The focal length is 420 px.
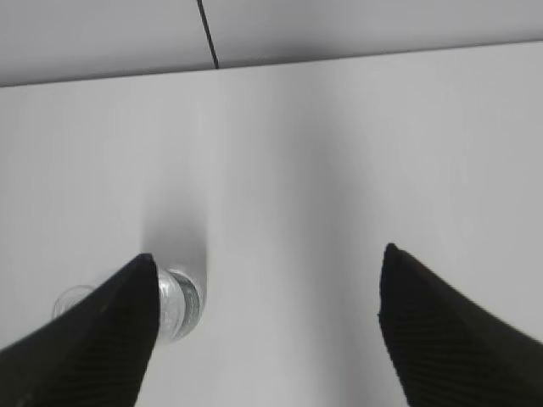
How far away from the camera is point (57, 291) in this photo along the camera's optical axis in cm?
38.2

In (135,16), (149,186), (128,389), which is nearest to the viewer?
(128,389)

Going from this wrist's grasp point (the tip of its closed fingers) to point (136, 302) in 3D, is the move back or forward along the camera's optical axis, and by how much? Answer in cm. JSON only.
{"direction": "back", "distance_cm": 2.0}

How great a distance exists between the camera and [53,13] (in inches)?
13.59

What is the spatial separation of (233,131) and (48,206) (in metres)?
0.191

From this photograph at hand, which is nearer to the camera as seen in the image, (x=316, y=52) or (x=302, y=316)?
(x=302, y=316)

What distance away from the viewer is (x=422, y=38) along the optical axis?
439mm

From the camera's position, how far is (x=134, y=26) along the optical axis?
371 millimetres

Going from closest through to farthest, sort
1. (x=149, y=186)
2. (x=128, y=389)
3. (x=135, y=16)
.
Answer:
(x=128, y=389)
(x=135, y=16)
(x=149, y=186)

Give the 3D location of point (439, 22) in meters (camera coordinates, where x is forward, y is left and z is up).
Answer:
(0.413, -0.163, 0.163)

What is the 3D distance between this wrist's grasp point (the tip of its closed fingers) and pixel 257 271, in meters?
0.267

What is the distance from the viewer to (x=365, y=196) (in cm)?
40.0

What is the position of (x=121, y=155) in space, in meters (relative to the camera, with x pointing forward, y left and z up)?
(0.415, 0.151, 0.033)

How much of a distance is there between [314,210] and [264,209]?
0.157 feet

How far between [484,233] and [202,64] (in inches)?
12.81

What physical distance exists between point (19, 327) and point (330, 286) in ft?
0.922

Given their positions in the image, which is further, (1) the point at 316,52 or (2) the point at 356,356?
(1) the point at 316,52

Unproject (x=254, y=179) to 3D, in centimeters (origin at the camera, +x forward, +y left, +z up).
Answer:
(40.7, 1.8, 0.9)

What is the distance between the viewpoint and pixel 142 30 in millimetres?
379

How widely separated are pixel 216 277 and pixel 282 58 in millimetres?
238

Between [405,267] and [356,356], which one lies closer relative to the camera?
[405,267]

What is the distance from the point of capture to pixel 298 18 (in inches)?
15.02

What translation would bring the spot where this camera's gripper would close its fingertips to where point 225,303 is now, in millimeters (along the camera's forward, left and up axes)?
(255, 43, -78)

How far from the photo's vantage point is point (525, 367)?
66mm

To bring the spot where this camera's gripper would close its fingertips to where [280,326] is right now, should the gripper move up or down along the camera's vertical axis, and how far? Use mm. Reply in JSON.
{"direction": "down", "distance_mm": 97}

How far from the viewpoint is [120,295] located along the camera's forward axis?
93 millimetres

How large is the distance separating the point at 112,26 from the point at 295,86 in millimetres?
180
